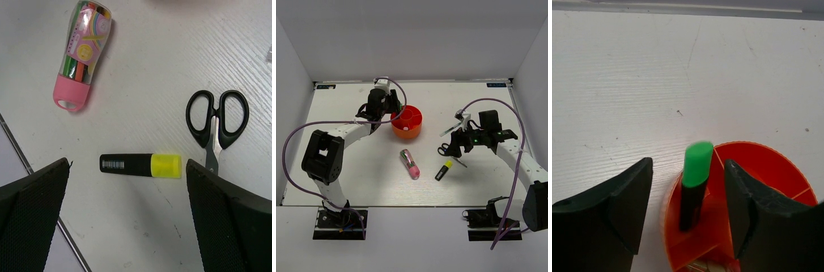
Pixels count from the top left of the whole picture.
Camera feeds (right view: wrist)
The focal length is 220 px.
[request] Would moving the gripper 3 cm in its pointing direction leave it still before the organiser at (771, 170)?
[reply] Yes.
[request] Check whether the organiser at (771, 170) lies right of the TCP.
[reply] Yes.
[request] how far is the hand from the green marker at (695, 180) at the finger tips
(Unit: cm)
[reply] The gap is 2.3 cm.
